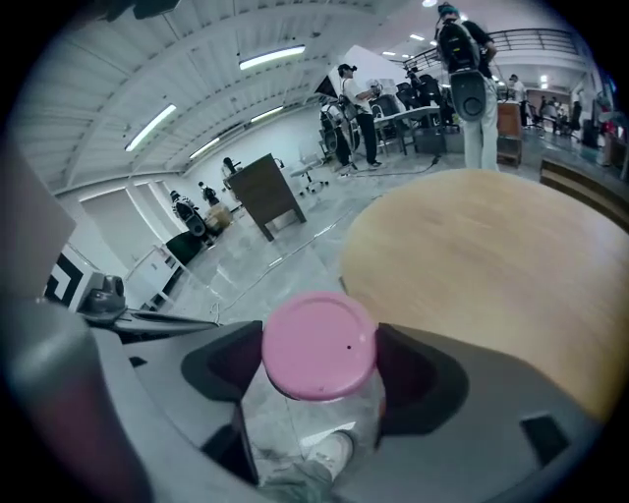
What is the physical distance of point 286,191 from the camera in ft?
4.38

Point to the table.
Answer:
(490,246)

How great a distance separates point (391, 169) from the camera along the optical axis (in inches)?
72.90

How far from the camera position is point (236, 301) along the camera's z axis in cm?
99.8

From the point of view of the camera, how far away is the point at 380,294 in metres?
0.15

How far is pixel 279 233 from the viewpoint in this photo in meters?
1.61

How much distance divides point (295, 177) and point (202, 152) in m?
4.24

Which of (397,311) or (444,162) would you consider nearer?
(397,311)

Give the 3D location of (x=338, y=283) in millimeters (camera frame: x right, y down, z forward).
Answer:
(108, 162, 766)

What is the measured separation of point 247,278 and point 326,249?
0.72 meters

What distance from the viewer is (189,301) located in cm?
135.3

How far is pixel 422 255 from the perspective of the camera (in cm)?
16.2

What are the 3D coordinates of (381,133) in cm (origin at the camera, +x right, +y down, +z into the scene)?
(130.0, -243.8, 241.0)

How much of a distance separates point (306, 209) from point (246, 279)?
111.9 cm

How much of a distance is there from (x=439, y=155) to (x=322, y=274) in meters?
2.62

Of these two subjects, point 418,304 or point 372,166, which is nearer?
point 418,304

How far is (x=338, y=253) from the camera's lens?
3.094 feet

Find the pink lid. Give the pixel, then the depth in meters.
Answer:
[320,344], 0.081 meters
